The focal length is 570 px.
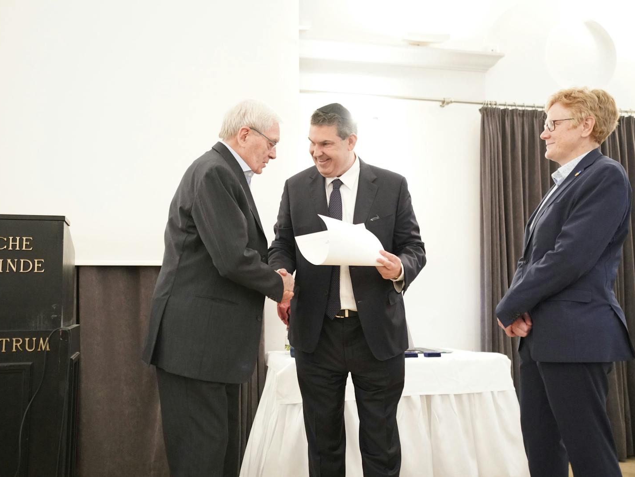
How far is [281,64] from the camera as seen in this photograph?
3.63 metres

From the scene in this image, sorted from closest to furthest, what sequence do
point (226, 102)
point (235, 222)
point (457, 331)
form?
point (235, 222) → point (226, 102) → point (457, 331)

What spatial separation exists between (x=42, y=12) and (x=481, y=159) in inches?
121

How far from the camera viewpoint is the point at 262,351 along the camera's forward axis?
11.1ft

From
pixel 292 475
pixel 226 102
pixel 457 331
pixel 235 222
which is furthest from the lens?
pixel 457 331

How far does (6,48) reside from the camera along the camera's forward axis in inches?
132

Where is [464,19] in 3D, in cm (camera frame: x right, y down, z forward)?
(115, -171, 449)

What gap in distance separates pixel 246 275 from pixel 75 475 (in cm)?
187

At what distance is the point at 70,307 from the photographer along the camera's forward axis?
2.27 m

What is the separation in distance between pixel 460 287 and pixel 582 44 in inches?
88.0

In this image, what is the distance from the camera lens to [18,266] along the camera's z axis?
75.1 inches

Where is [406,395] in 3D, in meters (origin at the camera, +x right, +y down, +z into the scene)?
(0.46, 0.81, 2.95)

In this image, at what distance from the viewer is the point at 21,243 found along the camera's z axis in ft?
6.28

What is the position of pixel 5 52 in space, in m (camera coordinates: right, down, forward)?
(-1.83, -1.09, 3.35)

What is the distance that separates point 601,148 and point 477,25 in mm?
1343

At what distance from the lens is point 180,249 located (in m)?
1.95

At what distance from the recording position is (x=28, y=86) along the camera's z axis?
336cm

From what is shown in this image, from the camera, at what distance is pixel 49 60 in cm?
339

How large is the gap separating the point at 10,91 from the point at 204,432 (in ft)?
8.33

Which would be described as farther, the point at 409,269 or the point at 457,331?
the point at 457,331

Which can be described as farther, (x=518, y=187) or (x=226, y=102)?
(x=518, y=187)

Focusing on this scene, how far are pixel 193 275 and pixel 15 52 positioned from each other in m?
2.32

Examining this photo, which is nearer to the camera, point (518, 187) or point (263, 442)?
point (263, 442)
